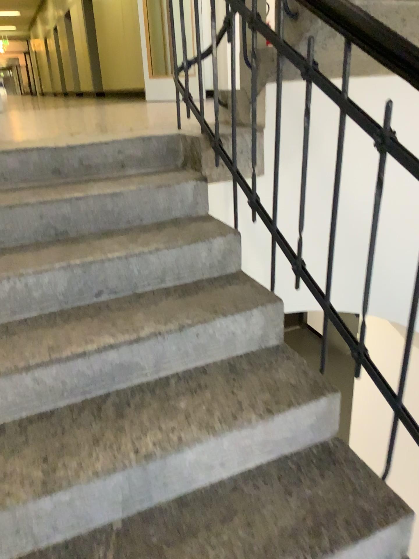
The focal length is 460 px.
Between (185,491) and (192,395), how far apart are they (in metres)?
0.25

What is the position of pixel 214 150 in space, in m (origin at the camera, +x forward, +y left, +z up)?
(1.84, -0.02, 0.49)

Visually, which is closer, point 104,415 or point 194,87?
point 104,415

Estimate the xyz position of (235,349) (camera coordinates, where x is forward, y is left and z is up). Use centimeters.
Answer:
(146, -9, -24)

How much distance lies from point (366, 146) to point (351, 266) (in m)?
0.64

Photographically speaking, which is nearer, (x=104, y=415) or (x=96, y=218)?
(x=104, y=415)

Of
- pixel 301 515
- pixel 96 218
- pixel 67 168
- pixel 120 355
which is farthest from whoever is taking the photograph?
pixel 67 168

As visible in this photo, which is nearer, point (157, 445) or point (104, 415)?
point (157, 445)

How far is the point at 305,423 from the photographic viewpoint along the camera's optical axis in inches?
49.8

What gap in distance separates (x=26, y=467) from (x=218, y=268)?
2.97 feet

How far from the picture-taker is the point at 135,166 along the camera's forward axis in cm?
204

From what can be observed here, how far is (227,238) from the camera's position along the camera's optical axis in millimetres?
1712

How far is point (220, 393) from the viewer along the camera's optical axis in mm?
1331

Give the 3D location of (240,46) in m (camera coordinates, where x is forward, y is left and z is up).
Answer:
(1.78, -0.12, 0.88)

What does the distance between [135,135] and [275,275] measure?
932 millimetres

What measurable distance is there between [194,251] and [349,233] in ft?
3.65

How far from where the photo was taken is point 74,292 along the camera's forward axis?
1499mm

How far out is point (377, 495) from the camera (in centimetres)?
115

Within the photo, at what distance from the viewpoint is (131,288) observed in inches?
61.9

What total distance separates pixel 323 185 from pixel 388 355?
2217 mm

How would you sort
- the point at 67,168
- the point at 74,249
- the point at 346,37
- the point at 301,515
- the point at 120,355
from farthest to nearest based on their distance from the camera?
the point at 67,168
the point at 74,249
the point at 120,355
the point at 301,515
the point at 346,37

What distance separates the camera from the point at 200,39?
1906mm

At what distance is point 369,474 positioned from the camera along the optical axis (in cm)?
121
